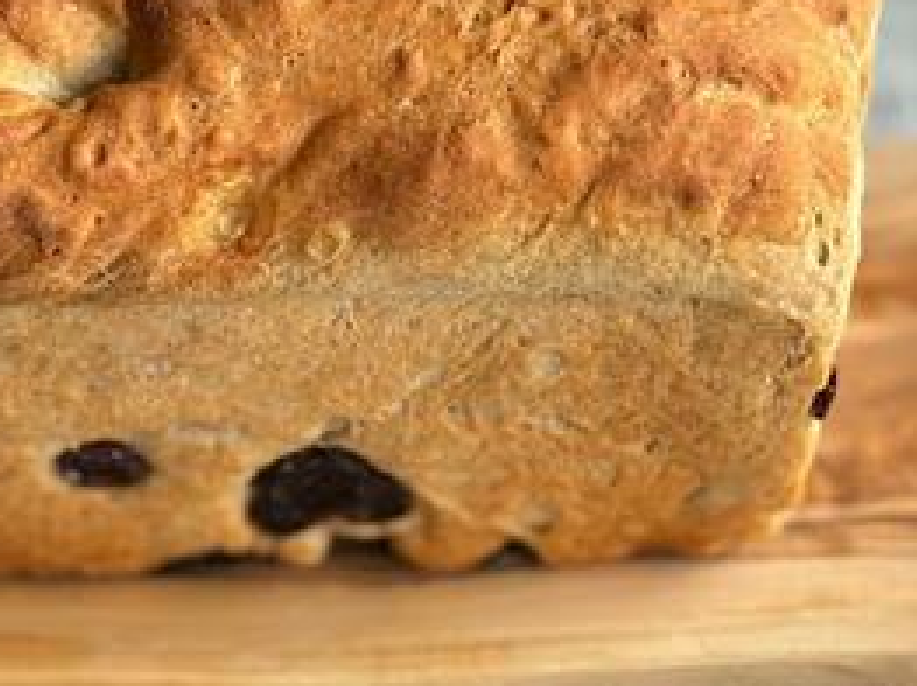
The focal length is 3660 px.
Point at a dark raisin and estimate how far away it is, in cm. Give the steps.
Location: (323, 491)
Edges: (253, 495), (407, 488)
Size in the image = √((407 - 253)² + (495 - 488)²) = 154 px
Physical size ≈ 1.8 cm
Depth = focal length × physical size / size in the image = 3660 × 1.8 / 154 = 42.8 cm
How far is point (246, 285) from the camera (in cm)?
40.1
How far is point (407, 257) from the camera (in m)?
0.401
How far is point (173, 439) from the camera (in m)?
0.420
